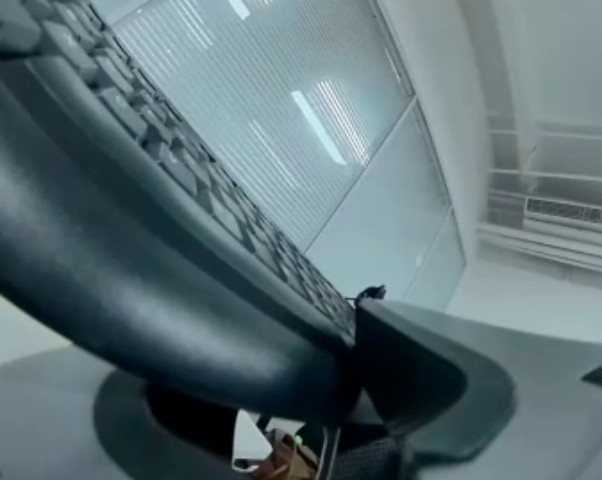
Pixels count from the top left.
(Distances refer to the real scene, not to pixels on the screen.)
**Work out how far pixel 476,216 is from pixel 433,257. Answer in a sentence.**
The distance of pixel 476,216 from pixel 433,257 is about 41.4 in.

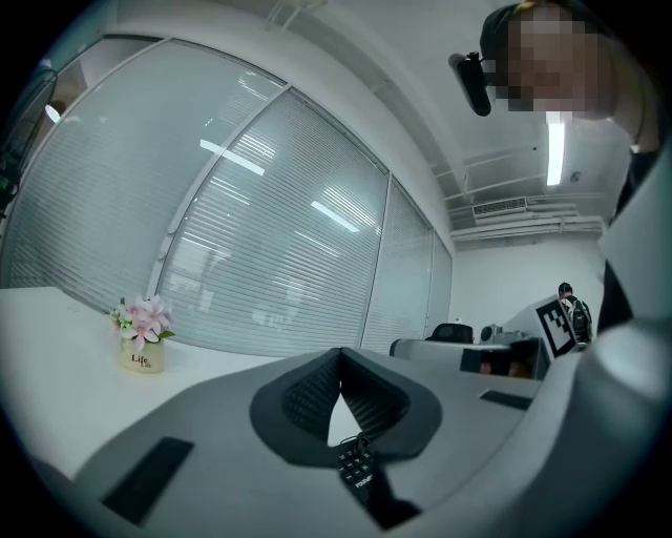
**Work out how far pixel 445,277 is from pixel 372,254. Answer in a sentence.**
The distance of pixel 445,277 from pixel 372,254 is about 76.3 in.

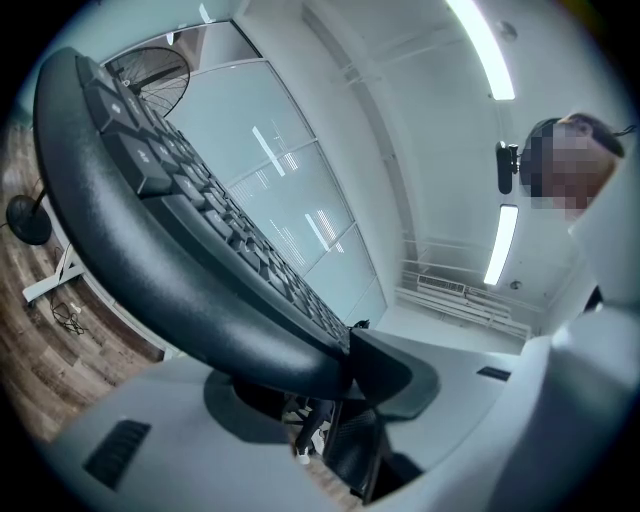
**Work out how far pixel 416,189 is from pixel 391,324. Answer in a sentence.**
The distance of pixel 416,189 from pixel 391,324 is about 107.2 in.

